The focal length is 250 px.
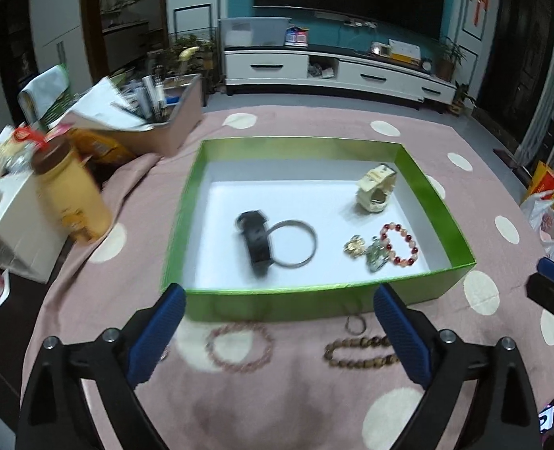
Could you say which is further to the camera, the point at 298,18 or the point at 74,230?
the point at 298,18

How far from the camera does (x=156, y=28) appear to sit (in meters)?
2.369

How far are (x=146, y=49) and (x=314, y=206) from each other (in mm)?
3926

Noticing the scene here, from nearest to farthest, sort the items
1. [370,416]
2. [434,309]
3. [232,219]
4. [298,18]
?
[370,416] < [434,309] < [232,219] < [298,18]

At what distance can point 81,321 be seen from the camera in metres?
0.191

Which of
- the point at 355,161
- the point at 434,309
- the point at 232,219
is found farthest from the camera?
the point at 355,161

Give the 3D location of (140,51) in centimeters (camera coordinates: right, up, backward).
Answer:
(-197.9, 247.4, -243.0)

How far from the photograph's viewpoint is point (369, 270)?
10.00 inches

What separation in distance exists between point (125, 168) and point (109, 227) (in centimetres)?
10.9

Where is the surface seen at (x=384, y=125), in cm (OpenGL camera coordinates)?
(24.7, 22.8, -49.2)

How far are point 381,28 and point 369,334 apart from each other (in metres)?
2.305

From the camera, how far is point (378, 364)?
183mm

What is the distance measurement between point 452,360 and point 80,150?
458 millimetres

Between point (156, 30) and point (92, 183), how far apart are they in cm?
373.3

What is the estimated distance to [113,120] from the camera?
0.292 m

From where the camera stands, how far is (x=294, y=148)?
0.999 ft

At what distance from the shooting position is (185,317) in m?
0.214

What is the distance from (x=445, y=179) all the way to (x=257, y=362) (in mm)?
434

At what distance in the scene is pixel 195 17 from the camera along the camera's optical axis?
132.9cm

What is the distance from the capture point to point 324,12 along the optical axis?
137.6cm

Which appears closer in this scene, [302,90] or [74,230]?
[74,230]

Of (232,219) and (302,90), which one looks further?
(302,90)

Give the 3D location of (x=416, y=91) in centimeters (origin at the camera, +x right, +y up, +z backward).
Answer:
(120.1, 113.4, -161.5)
